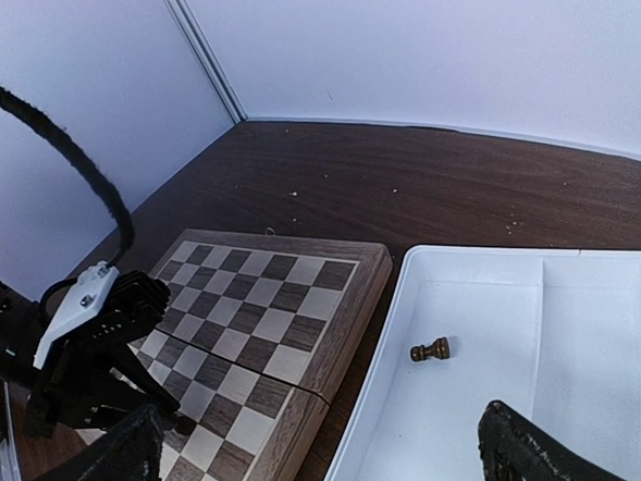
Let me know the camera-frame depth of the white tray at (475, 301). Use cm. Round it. 27 cm
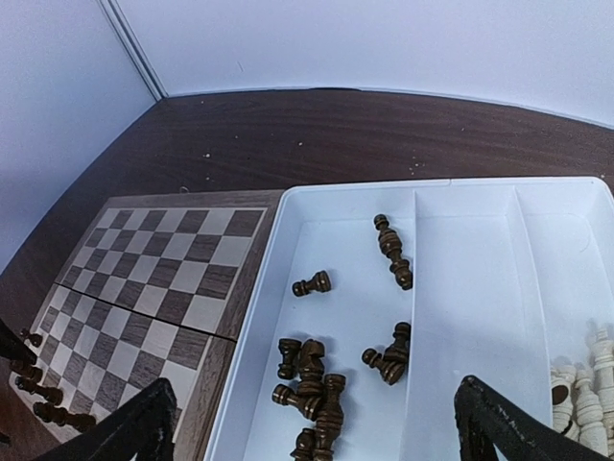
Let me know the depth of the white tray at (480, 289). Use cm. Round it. 20 cm
